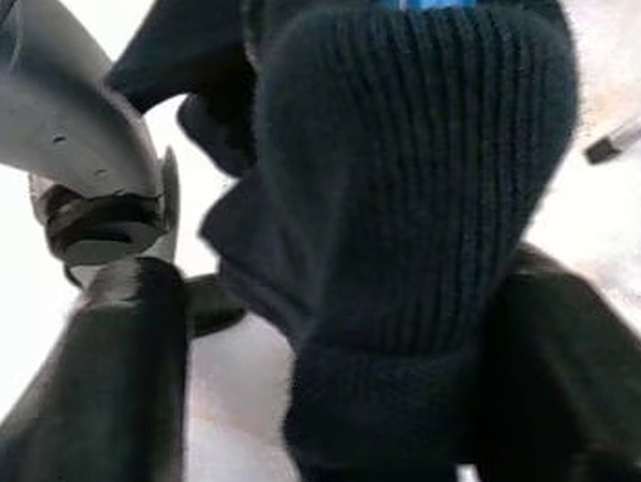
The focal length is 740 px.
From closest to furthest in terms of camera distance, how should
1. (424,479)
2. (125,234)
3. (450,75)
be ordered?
(450,75)
(424,479)
(125,234)

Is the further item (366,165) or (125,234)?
(125,234)

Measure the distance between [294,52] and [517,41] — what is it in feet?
0.061

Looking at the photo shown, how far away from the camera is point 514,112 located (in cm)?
6.3

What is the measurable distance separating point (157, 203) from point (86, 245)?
53 mm

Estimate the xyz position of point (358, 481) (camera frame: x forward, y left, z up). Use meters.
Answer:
(0.083, -0.004, -0.028)

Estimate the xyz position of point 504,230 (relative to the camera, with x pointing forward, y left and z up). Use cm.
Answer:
(6.8, -1.6, 0.1)

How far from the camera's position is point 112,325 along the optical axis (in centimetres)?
7.4

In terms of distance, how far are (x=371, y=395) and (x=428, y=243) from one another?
1.9 cm

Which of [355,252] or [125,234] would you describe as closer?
[355,252]

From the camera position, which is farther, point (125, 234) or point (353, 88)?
point (125, 234)

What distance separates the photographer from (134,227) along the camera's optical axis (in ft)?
1.522

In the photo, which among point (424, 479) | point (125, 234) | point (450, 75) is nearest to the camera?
point (450, 75)

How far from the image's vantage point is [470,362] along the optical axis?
0.076 m

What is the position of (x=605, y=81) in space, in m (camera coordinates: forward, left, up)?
(0.968, -0.356, 0.198)

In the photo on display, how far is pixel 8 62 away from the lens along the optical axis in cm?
32.0

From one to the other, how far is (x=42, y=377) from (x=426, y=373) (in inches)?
1.50

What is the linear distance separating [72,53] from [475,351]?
12.83 inches

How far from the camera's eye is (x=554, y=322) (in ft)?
0.241

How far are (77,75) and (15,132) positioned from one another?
1.61 inches

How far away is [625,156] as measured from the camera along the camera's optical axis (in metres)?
0.930

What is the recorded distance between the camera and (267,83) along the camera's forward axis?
0.070 meters

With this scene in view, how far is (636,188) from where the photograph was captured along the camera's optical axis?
0.914m
